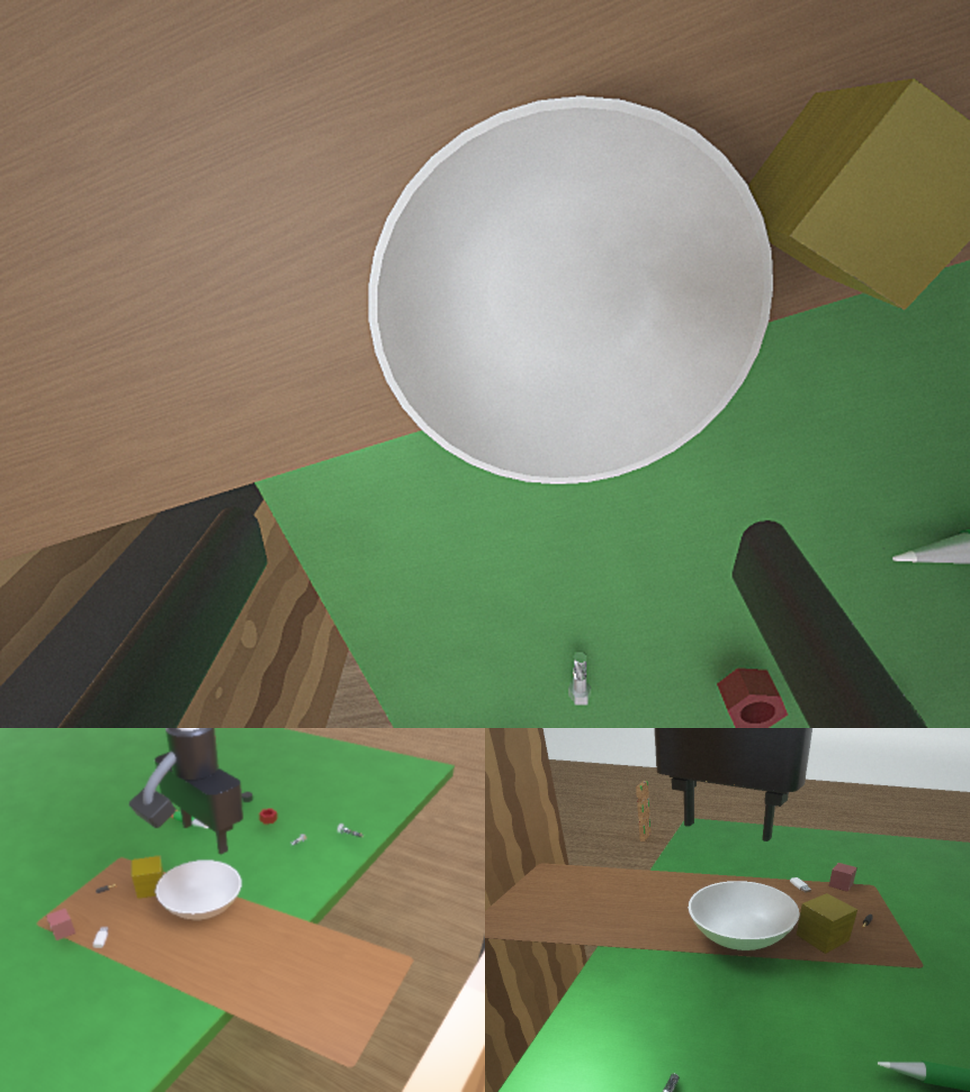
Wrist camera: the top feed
Which is further off, pixel <436, 163> or the bolt seen at <579, 682>? Answer in a sentence. Answer: The bolt seen at <579, 682> is more distant.
Between the nut seen at <750, 691> and pixel <839, 244>, what's the distance (centimetres)? Roughly is fine. Tell me briefly. Answer: roughly 28 cm
What is the depth value of the bowl seen at <570, 290> (centimetres)? Roughly is fine. Tell me briefly. Answer: About 22 cm.
Which lies at a shorter distance from the camera: the nut seen at <750, 691> or the cube seen at <871, 189>? Answer in a sentence. Answer: The cube is closer.
